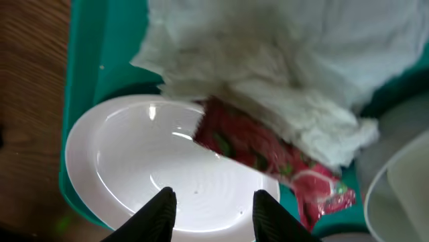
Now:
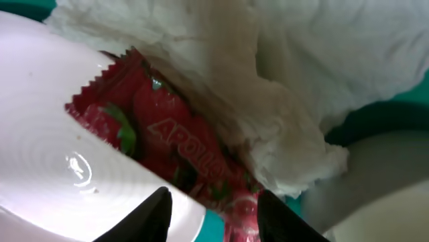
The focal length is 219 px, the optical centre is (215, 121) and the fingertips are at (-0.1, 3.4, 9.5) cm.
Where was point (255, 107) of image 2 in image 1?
[295, 108]
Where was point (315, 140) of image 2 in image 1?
[346, 119]
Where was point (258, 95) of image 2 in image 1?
[295, 99]
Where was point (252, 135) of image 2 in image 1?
[299, 127]
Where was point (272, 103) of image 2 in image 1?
[306, 103]
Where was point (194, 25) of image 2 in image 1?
[242, 69]
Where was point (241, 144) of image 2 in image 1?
[293, 135]
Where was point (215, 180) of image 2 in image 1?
[281, 162]
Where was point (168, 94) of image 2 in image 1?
[237, 115]
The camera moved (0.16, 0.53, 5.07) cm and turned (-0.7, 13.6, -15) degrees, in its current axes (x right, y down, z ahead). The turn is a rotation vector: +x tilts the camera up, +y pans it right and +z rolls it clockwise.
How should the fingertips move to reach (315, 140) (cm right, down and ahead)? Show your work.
Same point in image 1: (346, 119)
Lens distortion: small
Without the rotation = (346, 119) rotated by (0.7, -13.6, 15) degrees = (281, 141)
Shift in x = 281 − 315 = -34 px
Pixels from centre = 281 − 215 = 66 px
Depth = (focal length × move right − pixels from centre × move ahead) ÷ shift = (219 × 0.16 − 66 × 5.07) ÷ (-34) = (35.04 − 334.62) ÷ (-34) = -299.58 ÷ (-34) = 8.8 cm
Right of the camera = (x − centre x) × depth ÷ focal length = (315 − 215) × 8.8 ÷ 219 = 4.0 cm
Down from the camera = (y − centre y) × depth ÷ focal length = (140 − 121) × 8.8 ÷ 219 = 0.8 cm
Offset = (right, down, depth) − fingertips = (4.0, 0.8, 8.8) − (-0.1, 3.4, 9.5) = (4.1, -2.6, -0.7) cm
Between the fingers? no
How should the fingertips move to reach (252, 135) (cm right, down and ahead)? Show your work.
Same point in image 1: (299, 127)
Lens distortion: small, but there's too little parallax to triangulate reliably
Depth ≈ 9.0 cm
Right of the camera = (x − centre x) × depth ÷ focal length = (252 − 215) × 9.0 ÷ 219 = 1.5 cm
Down from the camera = (y − centre y) × depth ÷ focal length = (135 − 121) × 9.0 ÷ 219 = 0.6 cm
Offset = (right, down, depth) − fingertips = (1.5, 0.6, 9.0) − (-0.1, 3.4, 9.5) = (1.6, -2.8, -0.5) cm
Between the fingers? no
